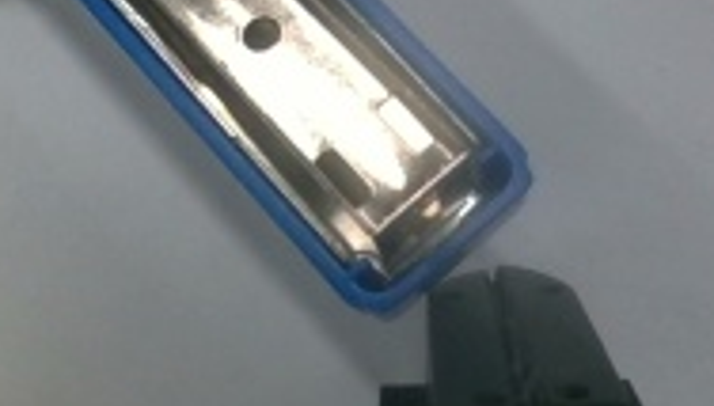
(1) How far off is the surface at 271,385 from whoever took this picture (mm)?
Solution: 118 millimeters
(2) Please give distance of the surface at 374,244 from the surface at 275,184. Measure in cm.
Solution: 1.3 centimeters
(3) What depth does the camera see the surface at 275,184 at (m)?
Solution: 0.089 meters
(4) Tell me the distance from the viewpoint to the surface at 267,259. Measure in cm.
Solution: 12.3 centimeters
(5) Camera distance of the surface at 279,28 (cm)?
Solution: 9.2 centimeters
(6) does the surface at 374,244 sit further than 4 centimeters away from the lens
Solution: Yes
